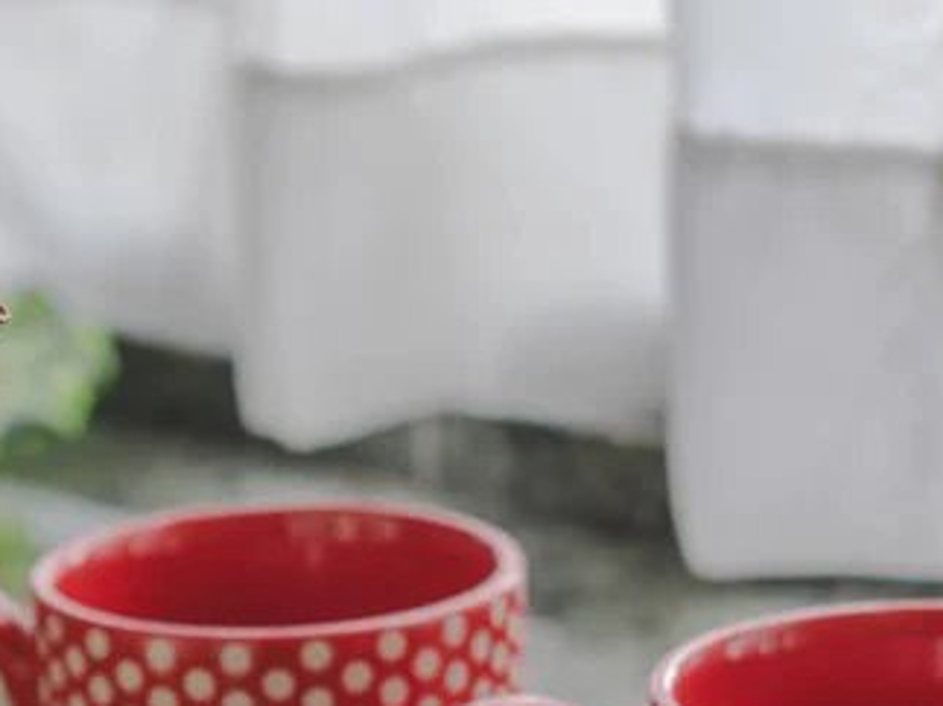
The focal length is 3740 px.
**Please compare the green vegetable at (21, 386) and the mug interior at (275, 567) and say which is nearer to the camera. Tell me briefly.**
That's the mug interior.

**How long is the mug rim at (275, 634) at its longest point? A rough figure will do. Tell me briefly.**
I make the mug rim at (275, 634) about 3in.

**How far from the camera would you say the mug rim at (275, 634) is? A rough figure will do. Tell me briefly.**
Its depth is about 25in.

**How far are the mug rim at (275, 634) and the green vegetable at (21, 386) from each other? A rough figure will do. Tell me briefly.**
Estimated: 15in.

